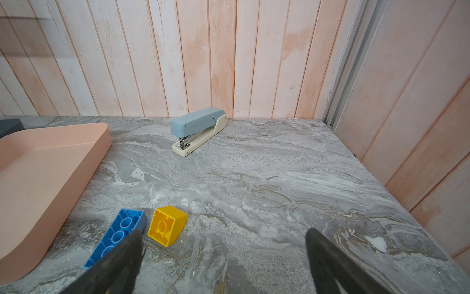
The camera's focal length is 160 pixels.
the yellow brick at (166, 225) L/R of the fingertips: left
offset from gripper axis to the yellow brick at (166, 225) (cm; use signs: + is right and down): (-6.7, 8.3)
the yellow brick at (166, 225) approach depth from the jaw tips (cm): 7.5
